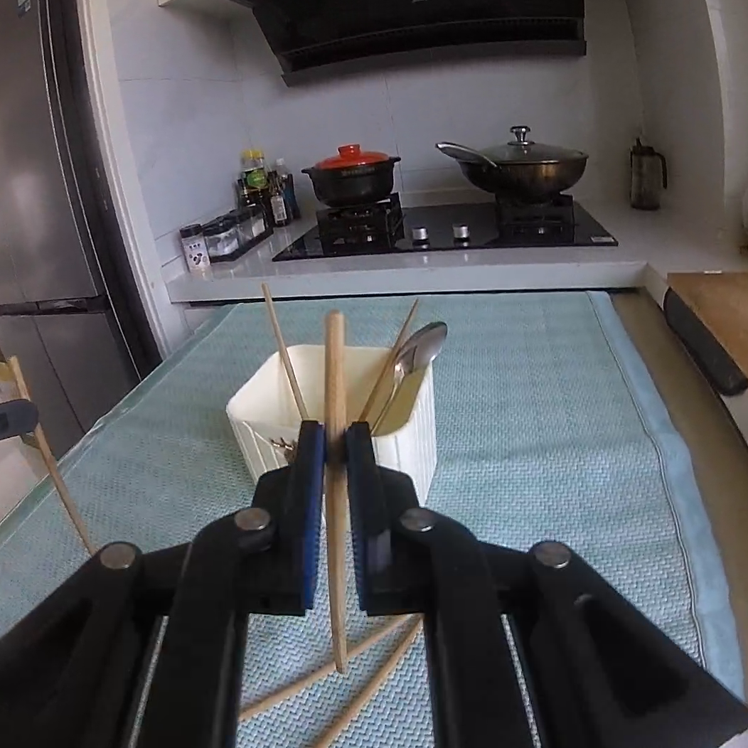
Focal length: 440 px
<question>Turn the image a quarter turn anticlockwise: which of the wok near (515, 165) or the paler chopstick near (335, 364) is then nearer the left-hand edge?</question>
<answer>The wok.</answer>
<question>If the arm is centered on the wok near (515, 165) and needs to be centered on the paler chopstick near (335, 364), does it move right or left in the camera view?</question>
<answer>Left.</answer>
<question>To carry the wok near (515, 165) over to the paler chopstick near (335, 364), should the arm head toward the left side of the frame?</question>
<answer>Yes.</answer>
